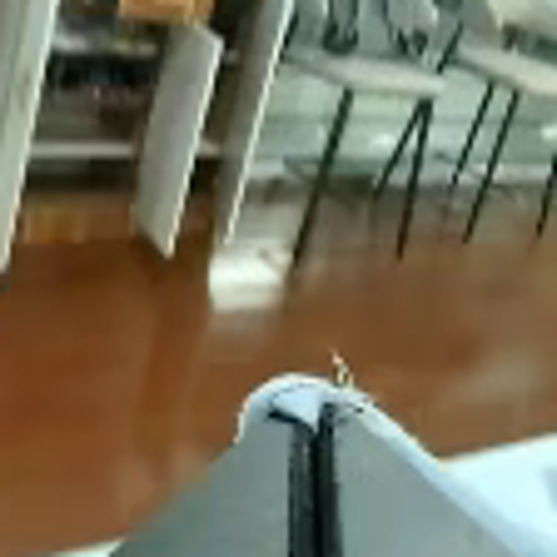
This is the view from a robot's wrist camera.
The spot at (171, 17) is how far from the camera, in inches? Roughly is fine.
about 111 in
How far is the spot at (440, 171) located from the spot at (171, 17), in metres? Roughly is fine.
about 1.47 m
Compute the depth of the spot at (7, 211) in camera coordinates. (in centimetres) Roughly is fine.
about 264 cm
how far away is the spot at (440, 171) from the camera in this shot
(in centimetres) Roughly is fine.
about 403 cm
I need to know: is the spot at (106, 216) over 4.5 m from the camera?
no
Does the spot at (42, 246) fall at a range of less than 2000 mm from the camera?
no
